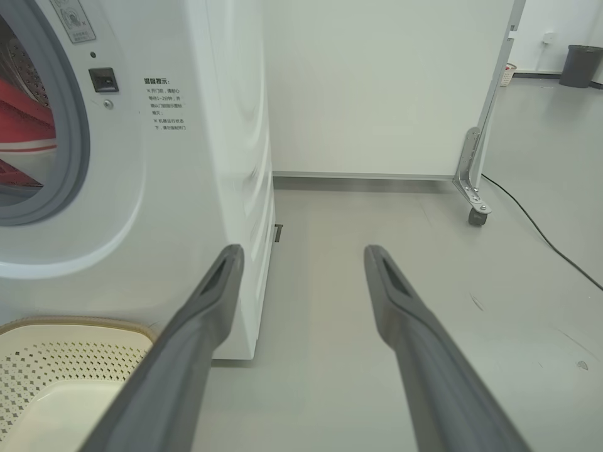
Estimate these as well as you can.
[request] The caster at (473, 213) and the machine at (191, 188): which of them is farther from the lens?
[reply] caster
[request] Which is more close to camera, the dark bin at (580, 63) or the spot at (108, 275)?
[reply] spot at (108, 275)
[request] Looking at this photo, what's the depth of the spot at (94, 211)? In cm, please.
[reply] 34.8
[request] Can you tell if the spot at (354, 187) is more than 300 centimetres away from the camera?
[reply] no
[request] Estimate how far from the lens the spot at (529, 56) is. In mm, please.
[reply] 2484
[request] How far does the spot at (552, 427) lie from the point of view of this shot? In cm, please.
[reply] 44.7
